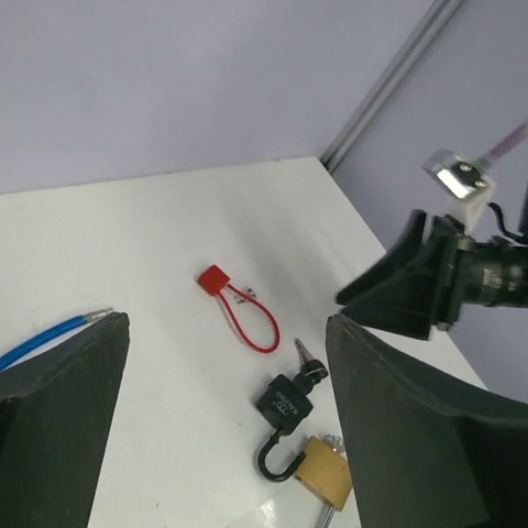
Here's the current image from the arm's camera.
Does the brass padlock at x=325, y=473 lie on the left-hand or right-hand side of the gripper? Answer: right
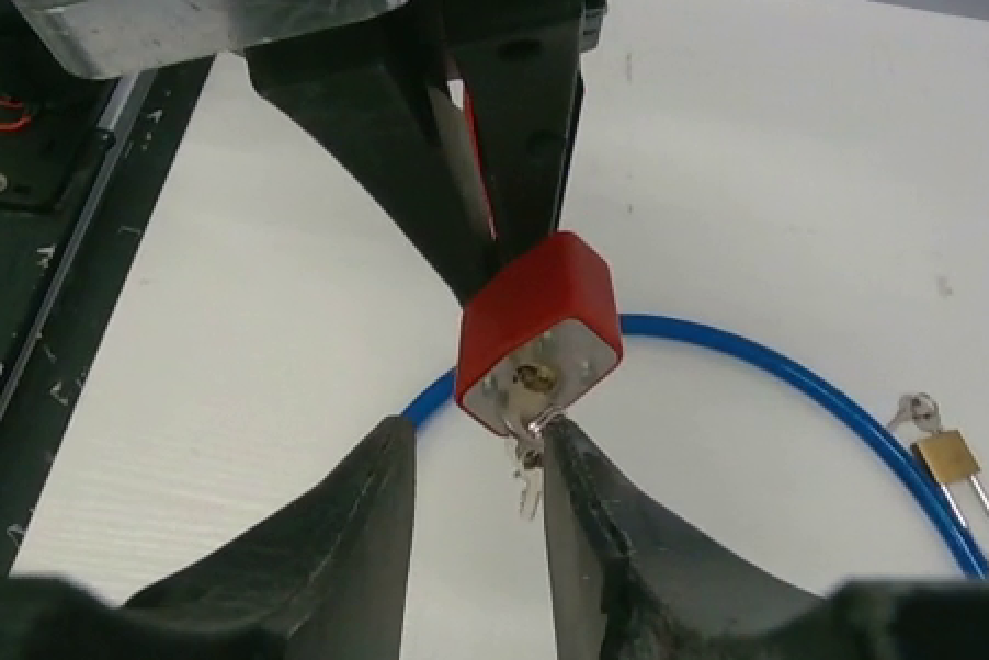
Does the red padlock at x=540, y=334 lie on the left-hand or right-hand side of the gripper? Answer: right
